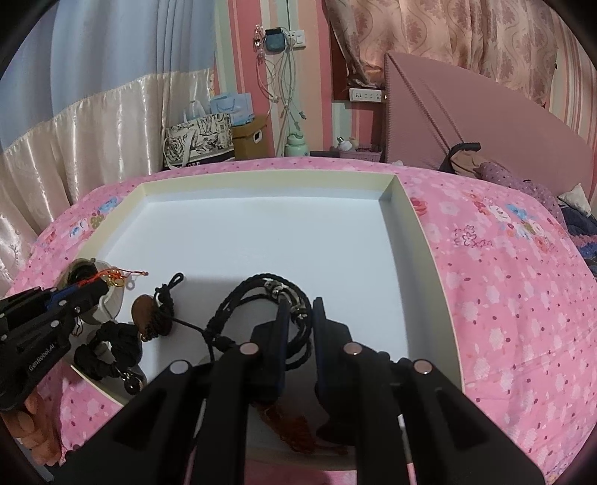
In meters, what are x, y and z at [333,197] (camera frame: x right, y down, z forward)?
(0.037, -0.052, 0.248)

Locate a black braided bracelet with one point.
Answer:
[255, 295]

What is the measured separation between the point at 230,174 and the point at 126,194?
0.212 meters

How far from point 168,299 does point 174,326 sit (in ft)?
0.067

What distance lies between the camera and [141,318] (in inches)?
5.33

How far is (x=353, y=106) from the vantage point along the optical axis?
0.895m

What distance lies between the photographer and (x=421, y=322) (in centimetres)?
13.3

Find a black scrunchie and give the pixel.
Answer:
[112,347]

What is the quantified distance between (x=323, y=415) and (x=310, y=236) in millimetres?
147

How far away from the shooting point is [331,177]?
0.772 ft

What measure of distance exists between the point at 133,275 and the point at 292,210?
6.98 inches

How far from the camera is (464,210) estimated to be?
0.681ft

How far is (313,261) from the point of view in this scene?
0.602ft

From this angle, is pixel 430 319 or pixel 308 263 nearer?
pixel 430 319

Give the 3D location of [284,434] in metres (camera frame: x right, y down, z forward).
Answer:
(-0.008, 0.097, 0.087)

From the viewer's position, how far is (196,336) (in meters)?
0.138

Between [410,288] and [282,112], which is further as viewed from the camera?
[282,112]

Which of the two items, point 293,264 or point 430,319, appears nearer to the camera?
point 430,319

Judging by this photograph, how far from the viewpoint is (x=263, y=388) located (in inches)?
2.44
